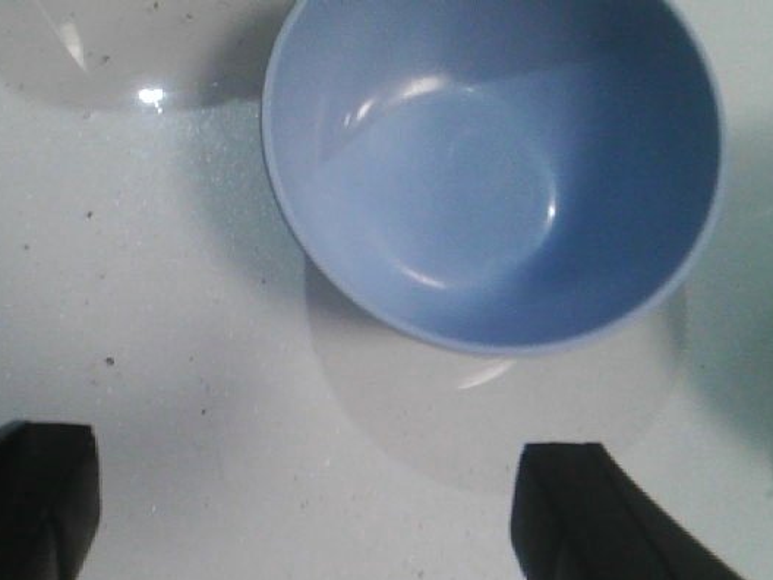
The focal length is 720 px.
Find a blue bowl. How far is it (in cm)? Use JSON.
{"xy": [495, 169], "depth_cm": 26.3}
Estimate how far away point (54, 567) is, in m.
0.087
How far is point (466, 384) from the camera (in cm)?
24.9
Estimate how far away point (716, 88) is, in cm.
21.2
